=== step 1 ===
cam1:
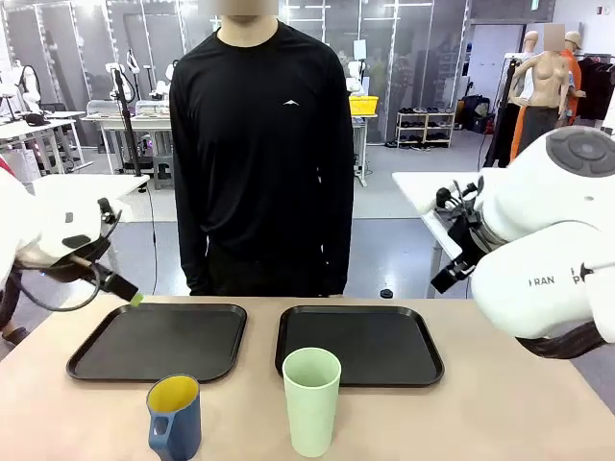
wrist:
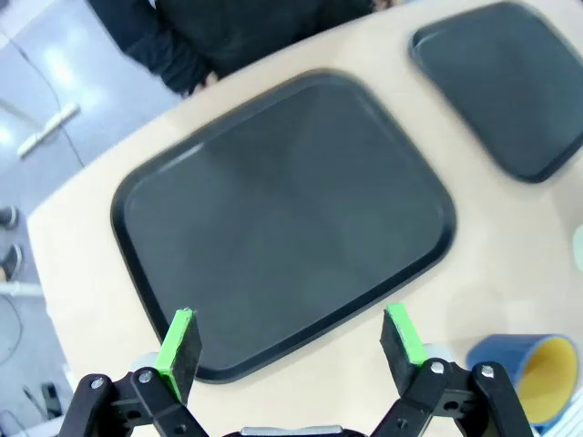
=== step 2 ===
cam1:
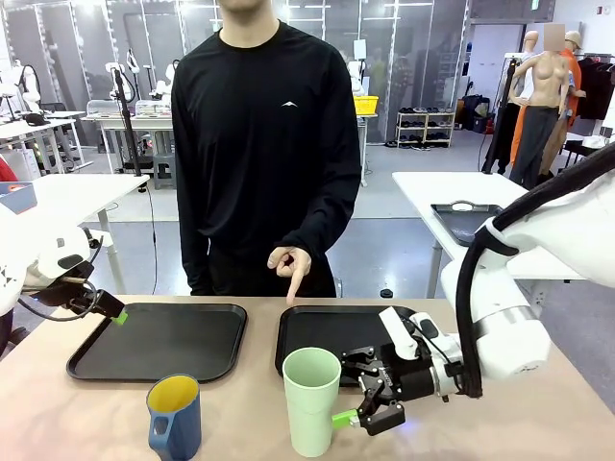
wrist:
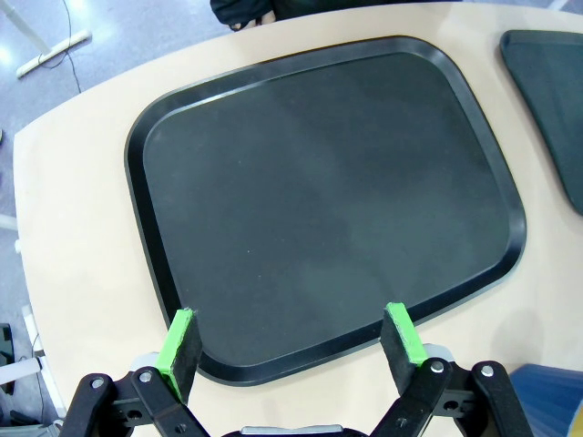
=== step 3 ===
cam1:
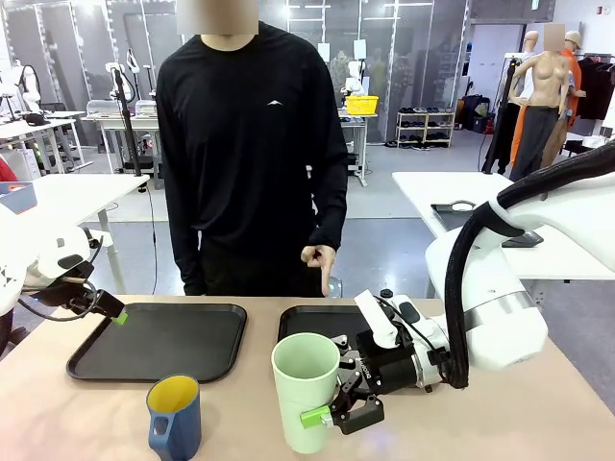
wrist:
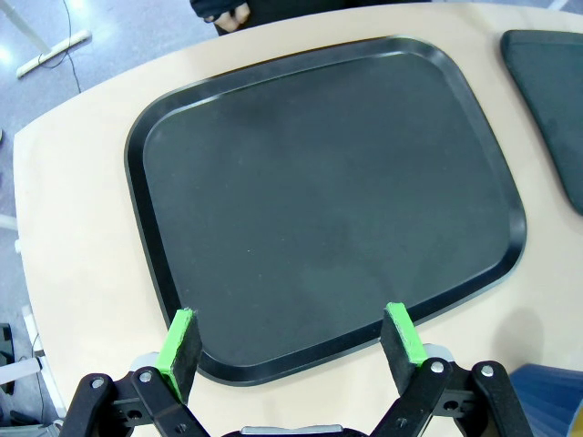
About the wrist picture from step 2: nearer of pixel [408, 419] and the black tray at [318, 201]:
pixel [408, 419]
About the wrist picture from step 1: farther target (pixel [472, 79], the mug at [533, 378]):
pixel [472, 79]
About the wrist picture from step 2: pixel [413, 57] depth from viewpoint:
30.2 centimeters
